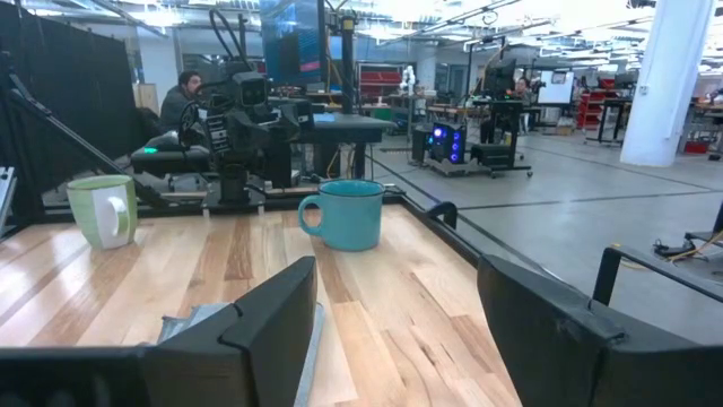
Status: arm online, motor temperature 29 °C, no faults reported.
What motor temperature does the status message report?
The reported motor temperature is 29 °C.
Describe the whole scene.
Two mugs and a flat grey item are on a striped wooden tabletop, with dark gripper fingers in the foreground. Behind the table is a large, bright workshop with black robotic equipment, computers, workbenches and a white column. A couple of people can be seen in the background.
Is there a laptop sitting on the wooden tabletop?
No, there isn't.
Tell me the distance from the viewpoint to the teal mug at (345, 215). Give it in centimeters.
57.4 centimeters.
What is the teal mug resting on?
The teal mug is resting on the wooden tabletop.
